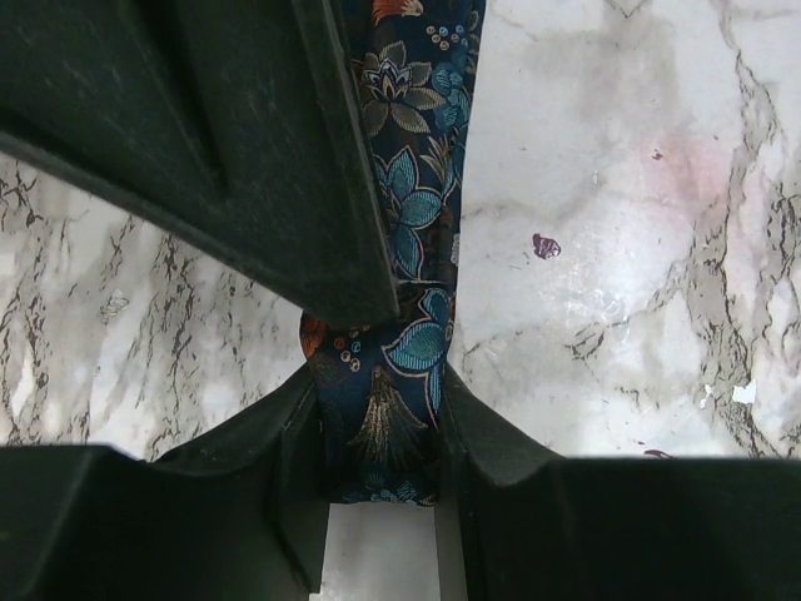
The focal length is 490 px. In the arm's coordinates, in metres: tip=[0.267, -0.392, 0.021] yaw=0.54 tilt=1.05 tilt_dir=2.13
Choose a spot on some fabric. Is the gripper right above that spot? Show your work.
Fabric: at (377, 374)
Spot straight below the gripper: (382, 368)
Offset right in the picture ≈ 0.003 m
Offset up in the picture ≈ -0.003 m
Picture right, in the arm's axes = (cos(yaw), sin(yaw)) = (cos(0.54), sin(0.54)) = (0.858, 0.514)
Picture up, in the arm's axes = (-sin(yaw), cos(yaw)) = (-0.514, 0.858)
Move = offset right × picture right + offset up × picture up = 0.003 × (0.858, 0.514) + (-0.003) × (-0.514, 0.858) = (0.004, -0.001) m
Goal = tip + move = (0.267, -0.392) + (0.004, -0.001) = (0.271, -0.393) m
Length of the move = √(0.004² + (-0.001)²) = 0.004 m
Lined up (within 0.02 m)? 0.004 < 0.02, so yes
